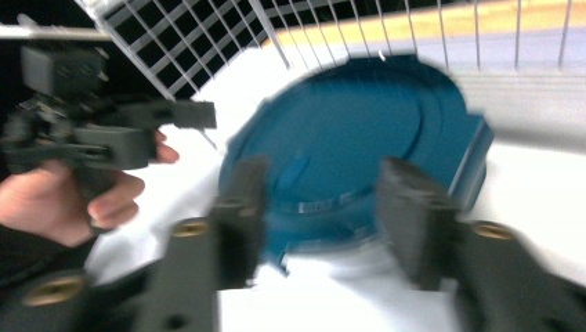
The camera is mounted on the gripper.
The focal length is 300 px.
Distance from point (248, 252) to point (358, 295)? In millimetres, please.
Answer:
136 millimetres
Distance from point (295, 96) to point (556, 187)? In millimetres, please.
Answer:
171 millimetres
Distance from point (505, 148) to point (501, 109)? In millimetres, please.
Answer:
37 millimetres
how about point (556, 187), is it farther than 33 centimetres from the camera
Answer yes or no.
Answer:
no
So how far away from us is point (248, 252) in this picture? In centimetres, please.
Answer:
7.9 centimetres
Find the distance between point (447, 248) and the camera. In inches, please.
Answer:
2.9 inches
